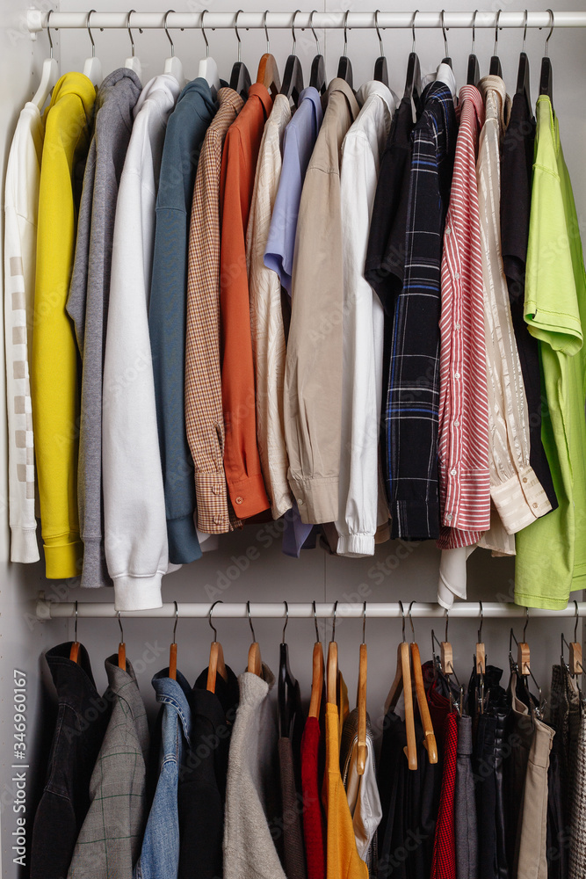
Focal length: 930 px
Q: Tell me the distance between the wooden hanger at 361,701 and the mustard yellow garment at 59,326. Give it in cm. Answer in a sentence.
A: In the real scene, the wooden hanger at 361,701 and the mustard yellow garment at 59,326 are separated by 64.9 cm, point to point.
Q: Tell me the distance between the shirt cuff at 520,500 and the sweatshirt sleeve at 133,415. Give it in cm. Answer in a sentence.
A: In the real scene, the shirt cuff at 520,500 and the sweatshirt sleeve at 133,415 are separated by 50.2 cm, point to point.
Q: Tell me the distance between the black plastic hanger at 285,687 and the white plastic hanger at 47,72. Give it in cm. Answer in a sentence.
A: In the real scene, the black plastic hanger at 285,687 and the white plastic hanger at 47,72 are separated by 93.1 cm, point to point.
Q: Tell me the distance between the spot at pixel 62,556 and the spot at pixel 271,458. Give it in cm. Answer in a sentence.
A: In the real scene, the spot at pixel 62,556 and the spot at pixel 271,458 are separated by 29.3 cm, point to point.
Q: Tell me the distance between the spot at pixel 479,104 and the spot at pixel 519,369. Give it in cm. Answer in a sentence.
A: In the real scene, the spot at pixel 479,104 and the spot at pixel 519,369 are separated by 37.5 cm, point to point.
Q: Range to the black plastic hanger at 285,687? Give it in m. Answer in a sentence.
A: The depth of the black plastic hanger at 285,687 is 1.327 m.
